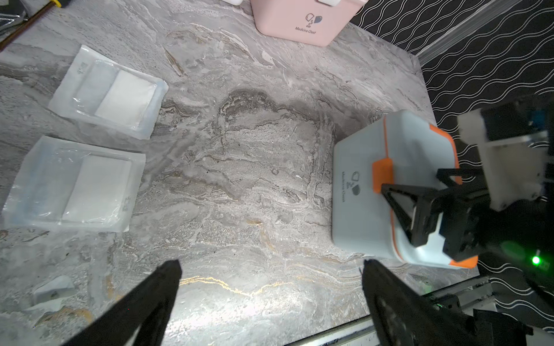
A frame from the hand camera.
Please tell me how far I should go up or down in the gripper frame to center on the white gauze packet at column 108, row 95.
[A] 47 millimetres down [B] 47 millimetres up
B
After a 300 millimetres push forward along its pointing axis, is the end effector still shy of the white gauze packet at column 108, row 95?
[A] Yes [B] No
B
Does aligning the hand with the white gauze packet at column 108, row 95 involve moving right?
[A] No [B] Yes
A
